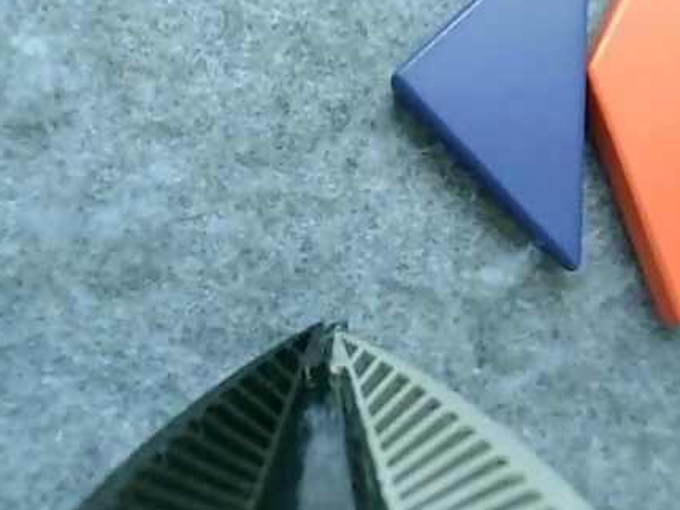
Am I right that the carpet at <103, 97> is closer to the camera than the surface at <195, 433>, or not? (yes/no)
No.
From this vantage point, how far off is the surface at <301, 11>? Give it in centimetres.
Approximately 13.2 centimetres.
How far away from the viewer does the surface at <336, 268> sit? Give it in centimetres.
Approximately 13.2 centimetres.
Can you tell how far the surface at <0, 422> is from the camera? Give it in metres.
Approximately 0.132 metres.
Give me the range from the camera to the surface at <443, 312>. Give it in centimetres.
Approximately 13.2 centimetres.
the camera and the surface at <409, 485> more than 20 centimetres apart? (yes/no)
No.
